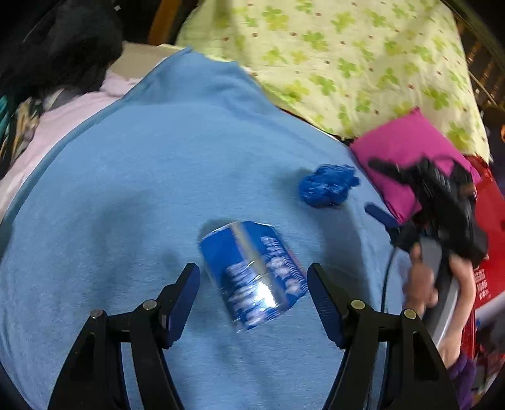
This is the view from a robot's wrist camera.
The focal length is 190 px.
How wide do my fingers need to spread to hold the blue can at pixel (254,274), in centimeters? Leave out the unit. 6.5
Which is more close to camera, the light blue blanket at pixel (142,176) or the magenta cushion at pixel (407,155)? light blue blanket
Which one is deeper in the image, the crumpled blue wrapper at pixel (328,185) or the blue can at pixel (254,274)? crumpled blue wrapper
